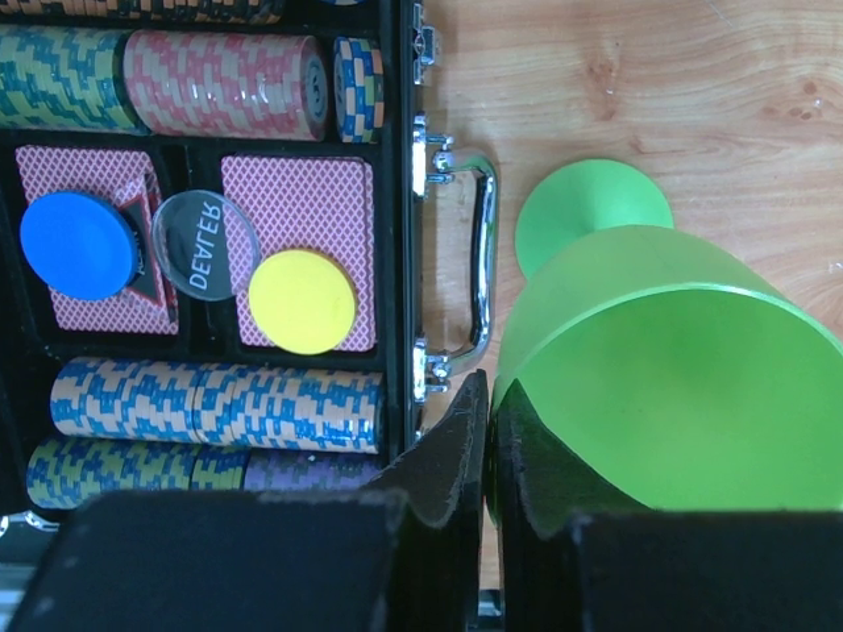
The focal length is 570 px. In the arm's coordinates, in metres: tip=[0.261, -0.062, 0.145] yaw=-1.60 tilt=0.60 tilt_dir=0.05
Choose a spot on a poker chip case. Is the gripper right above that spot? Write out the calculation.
Poker chip case: at (8, 339)
Spot straight below the gripper: (507, 275)
Gap right in the image ≈ -0.235 m
Gap up in the image ≈ -0.029 m
Image right, in the arm's axes = (cos(yaw), sin(yaw)) = (cos(-1.60), sin(-1.60)) = (-0.029, -1.000)
Image up, in the arm's axes = (-sin(yaw), cos(yaw)) = (1.000, -0.029)
Move = gap right × image right + gap up × image up = -0.235 × (-0.029, -1.000) + (-0.029) × (1.000, -0.029) = (-0.022, 0.236) m
Goal = tip + move = (0.261, -0.062) + (-0.022, 0.236) = (0.239, 0.174) m
Distance to move = √((-0.022)² + 0.236²) = 0.237 m
Lined up (within 0.02 m)? 0.237 ≥ 0.02, so no
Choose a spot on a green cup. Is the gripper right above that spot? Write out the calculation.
Green cup: at (694, 385)
Spot straight below the gripper: (507, 275)
Gap right in the image ≈ 0.057 m
Gap up in the image ≈ -0.004 m
Image right, in the arm's axes = (cos(yaw), sin(yaw)) = (cos(-1.60), sin(-1.60)) = (-0.029, -1.000)
Image up, in the arm's axes = (-sin(yaw), cos(yaw)) = (1.000, -0.029)
Move = gap right × image right + gap up × image up = 0.057 × (-0.029, -1.000) + (-0.004) × (1.000, -0.029) = (-0.006, -0.057) m
Goal = tip + move = (0.261, -0.062) + (-0.006, -0.057) = (0.255, -0.119) m
Distance to move = √((-0.006)² + (-0.057)²) = 0.057 m
Lined up (within 0.02 m)? 0.057 ≥ 0.02, so no
